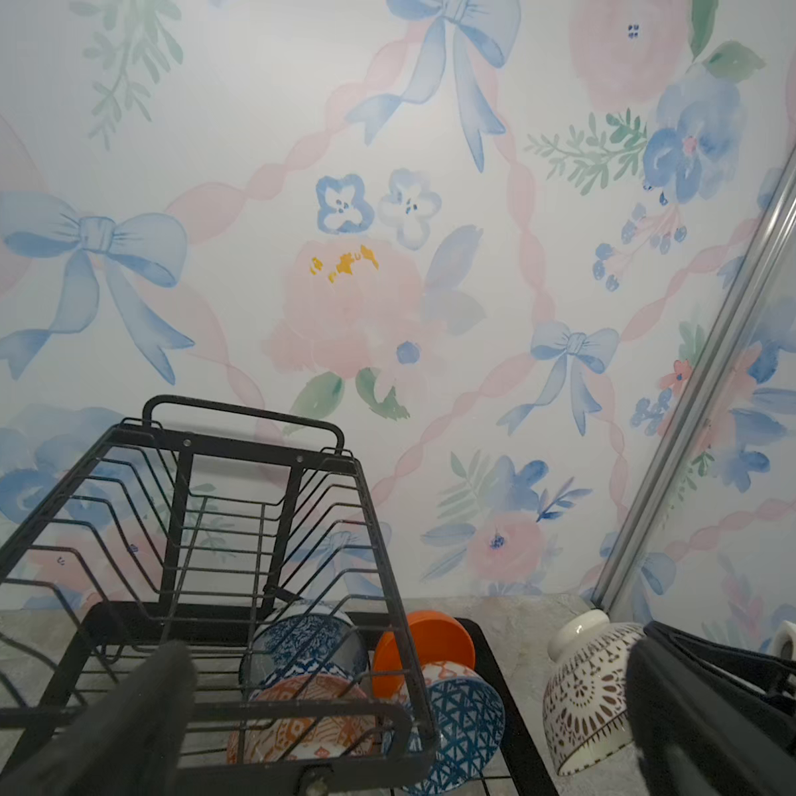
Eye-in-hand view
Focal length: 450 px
[request] Looking at this frame, how far are the fingertips from the plain orange bowl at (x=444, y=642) in m?
[reply] 0.433 m.
